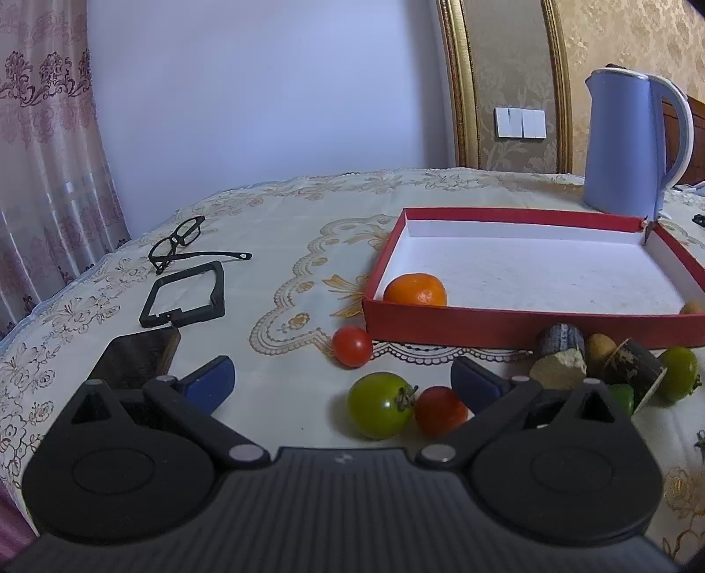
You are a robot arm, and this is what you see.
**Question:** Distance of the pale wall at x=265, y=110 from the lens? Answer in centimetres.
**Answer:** 91.9

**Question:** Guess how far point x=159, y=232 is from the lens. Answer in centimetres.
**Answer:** 58.2

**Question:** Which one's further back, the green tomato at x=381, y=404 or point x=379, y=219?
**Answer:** point x=379, y=219

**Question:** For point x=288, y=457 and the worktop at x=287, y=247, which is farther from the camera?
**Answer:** worktop at x=287, y=247

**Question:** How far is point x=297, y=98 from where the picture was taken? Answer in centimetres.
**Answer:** 90.0

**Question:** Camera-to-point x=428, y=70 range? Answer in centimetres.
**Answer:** 84.0

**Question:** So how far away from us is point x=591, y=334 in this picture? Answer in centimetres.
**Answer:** 16.3

